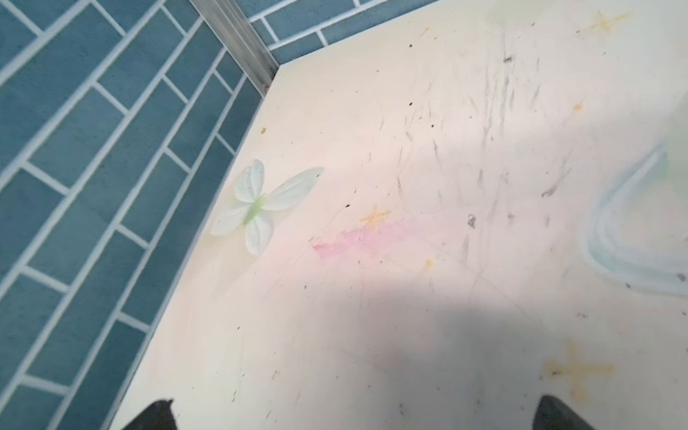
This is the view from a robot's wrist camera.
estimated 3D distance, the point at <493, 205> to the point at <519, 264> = 1.5 inches
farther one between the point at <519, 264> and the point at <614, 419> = the point at <519, 264>
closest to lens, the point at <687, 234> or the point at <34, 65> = the point at <687, 234>
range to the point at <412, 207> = 9.1 inches
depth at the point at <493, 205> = 8.0 inches
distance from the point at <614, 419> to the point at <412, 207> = 5.3 inches
